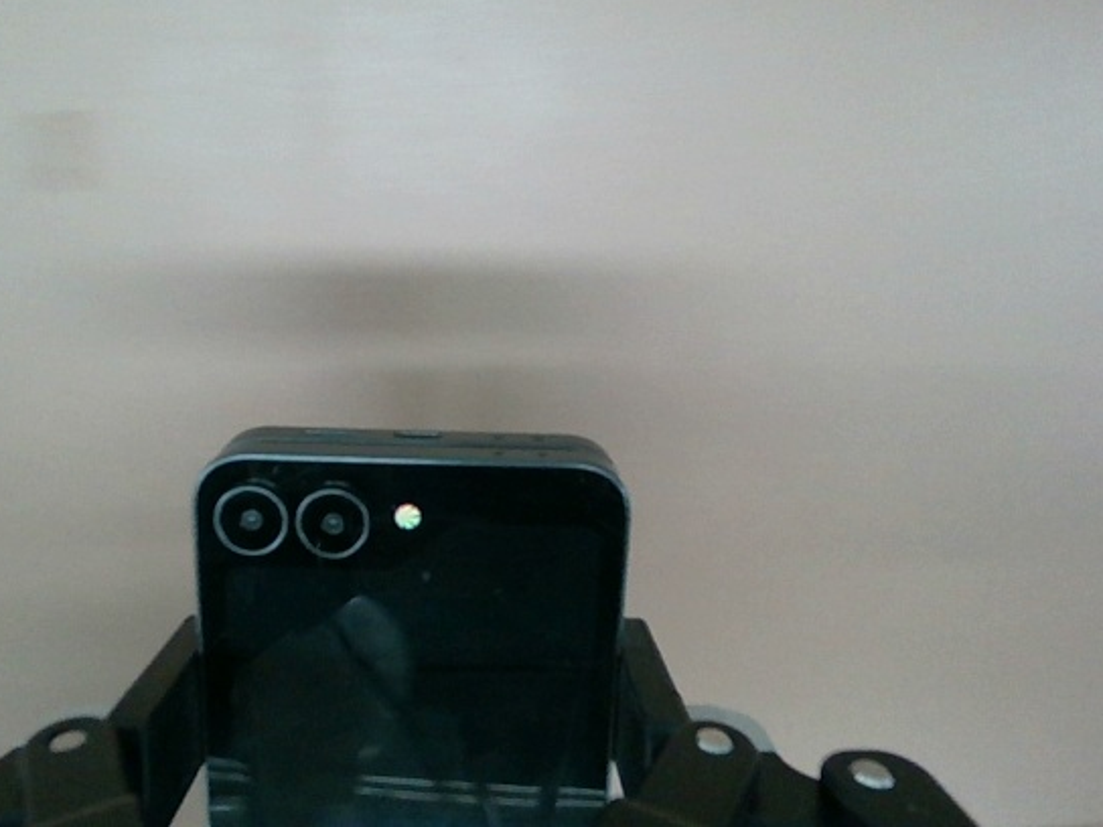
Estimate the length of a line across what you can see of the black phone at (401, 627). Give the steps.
Real size ~ 7.2 cm
Endpoints: (199, 627), (619, 627)
Size in the image = 619 - 199 = 420 px
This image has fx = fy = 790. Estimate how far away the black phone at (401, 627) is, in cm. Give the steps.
Distance from the camera = focal length * real size / size in the image = 790 * 7.2 / 420 = 13.5 cm
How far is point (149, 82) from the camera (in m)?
0.288
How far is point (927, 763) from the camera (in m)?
0.381
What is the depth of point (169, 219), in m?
0.300
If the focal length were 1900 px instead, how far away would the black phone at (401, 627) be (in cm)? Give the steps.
Distance from the camera = focal length * real size / size in the image = 1900 * 7.2 / 420 = 32.6 cm
